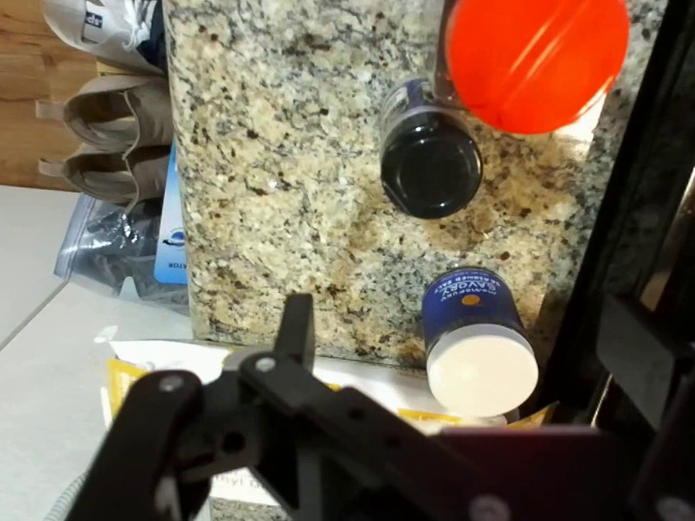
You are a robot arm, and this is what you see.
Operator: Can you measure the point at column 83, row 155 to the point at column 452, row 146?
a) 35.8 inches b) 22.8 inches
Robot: b
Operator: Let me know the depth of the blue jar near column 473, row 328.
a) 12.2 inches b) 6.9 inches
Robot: a
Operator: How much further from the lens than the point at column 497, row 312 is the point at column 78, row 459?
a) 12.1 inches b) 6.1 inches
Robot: a
